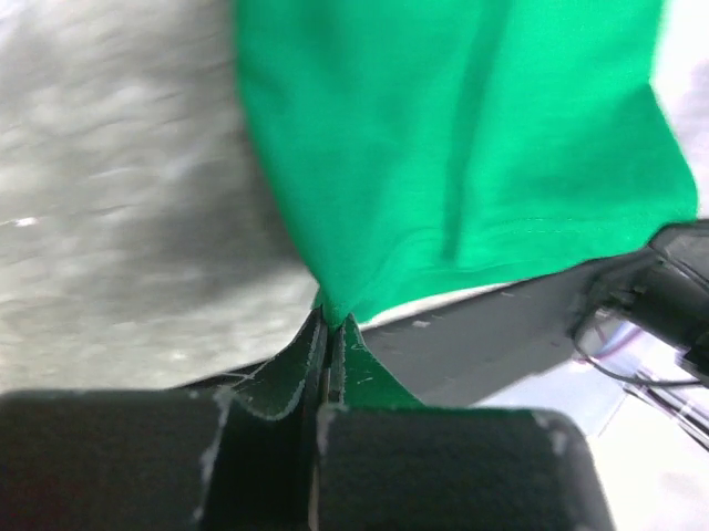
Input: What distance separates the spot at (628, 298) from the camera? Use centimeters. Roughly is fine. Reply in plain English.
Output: In camera coordinates, the spot at (628, 298) has a depth of 41 cm.
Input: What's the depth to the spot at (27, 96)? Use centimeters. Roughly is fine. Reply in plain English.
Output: From the lens, the spot at (27, 96) is about 10 cm away.
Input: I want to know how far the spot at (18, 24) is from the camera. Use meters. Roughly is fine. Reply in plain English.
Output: Along the camera's viewing axis, the spot at (18, 24) is 0.10 m out.
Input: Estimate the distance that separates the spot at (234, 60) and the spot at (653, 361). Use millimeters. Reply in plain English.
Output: The segment joining the spot at (234, 60) and the spot at (653, 361) has a length of 767 mm.
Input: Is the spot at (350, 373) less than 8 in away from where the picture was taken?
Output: Yep.
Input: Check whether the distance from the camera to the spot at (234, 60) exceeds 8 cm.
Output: Yep.
